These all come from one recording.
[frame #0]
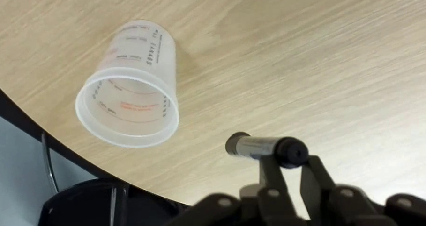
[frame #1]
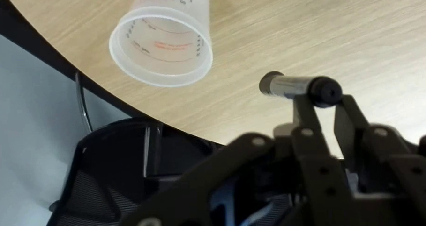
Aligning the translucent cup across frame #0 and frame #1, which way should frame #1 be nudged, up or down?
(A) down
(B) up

A

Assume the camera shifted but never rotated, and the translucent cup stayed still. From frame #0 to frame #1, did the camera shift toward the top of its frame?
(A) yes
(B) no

B

